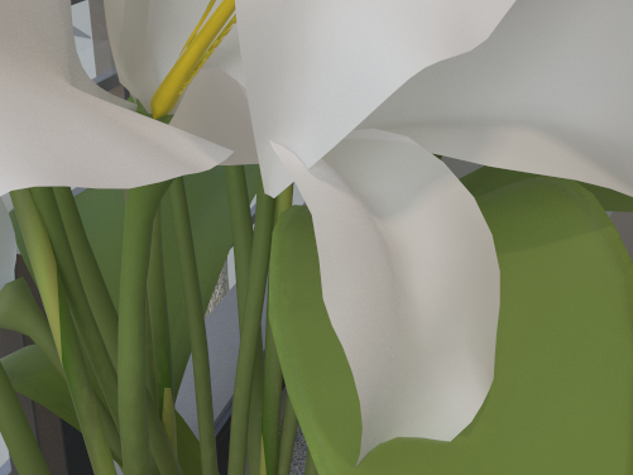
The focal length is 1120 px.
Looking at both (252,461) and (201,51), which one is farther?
(252,461)

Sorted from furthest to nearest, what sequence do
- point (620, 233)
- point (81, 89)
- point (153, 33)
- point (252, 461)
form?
point (252, 461) > point (620, 233) > point (153, 33) > point (81, 89)

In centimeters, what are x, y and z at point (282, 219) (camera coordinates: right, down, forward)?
(-1, 0, 21)

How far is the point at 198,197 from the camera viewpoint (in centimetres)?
47

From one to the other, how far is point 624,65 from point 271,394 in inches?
7.4

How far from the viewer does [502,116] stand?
20cm

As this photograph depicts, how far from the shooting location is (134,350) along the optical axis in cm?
26

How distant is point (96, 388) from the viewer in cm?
45

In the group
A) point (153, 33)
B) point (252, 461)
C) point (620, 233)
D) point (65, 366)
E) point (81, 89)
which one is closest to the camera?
point (81, 89)

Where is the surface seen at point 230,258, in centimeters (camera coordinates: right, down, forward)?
(-18, 5, 240)

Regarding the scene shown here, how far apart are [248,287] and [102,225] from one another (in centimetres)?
15

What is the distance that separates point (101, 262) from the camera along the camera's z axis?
18.1 inches

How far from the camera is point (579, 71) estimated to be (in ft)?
0.68

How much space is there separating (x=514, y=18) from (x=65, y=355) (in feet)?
0.49

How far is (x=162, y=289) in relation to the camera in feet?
1.25

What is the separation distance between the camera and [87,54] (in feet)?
6.96

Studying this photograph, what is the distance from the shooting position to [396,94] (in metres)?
0.21

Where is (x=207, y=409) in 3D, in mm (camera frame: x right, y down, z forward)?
(-38, 60, 387)

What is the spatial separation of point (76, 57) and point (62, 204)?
0.16 metres

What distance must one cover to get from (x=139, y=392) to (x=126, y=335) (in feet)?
0.06

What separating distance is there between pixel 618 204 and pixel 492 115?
0.22 feet

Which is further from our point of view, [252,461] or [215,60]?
[252,461]

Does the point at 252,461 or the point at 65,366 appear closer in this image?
the point at 65,366
